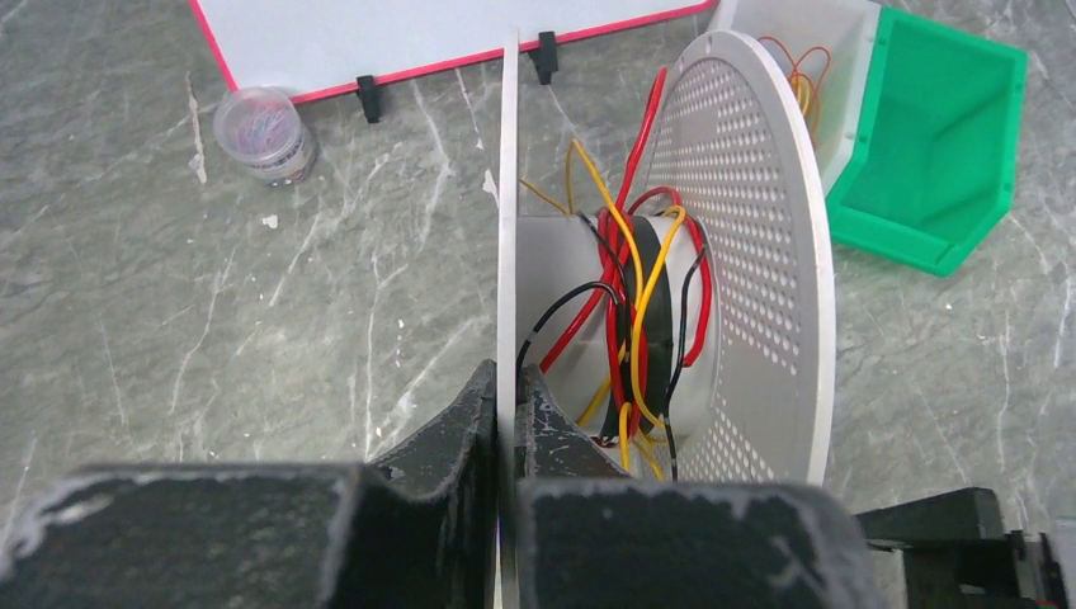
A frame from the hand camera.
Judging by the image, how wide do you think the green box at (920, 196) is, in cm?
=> About 12.2cm.
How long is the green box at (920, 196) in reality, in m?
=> About 0.185m.
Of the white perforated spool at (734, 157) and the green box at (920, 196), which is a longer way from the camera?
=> My answer is the green box.
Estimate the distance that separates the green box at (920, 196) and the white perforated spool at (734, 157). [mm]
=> Around 440mm, point to point.
